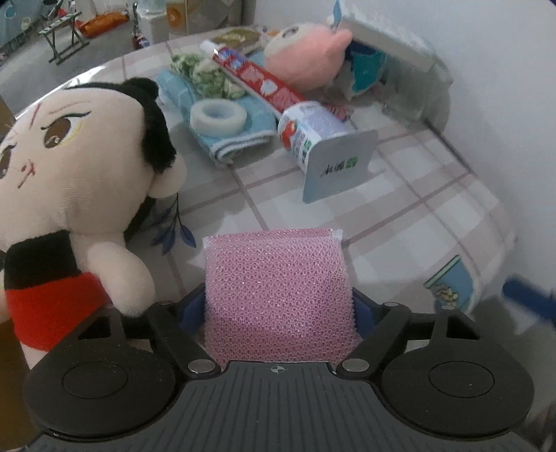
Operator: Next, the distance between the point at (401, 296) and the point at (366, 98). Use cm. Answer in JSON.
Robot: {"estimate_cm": 23.9}
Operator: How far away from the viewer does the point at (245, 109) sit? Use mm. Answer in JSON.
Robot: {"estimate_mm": 216}
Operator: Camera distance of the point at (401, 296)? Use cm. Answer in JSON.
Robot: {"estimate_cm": 16.4}
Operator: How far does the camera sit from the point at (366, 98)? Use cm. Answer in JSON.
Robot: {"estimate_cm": 28.0}
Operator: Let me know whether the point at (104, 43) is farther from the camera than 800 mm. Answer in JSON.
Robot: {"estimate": true}
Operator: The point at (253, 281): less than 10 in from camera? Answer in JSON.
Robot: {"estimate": true}
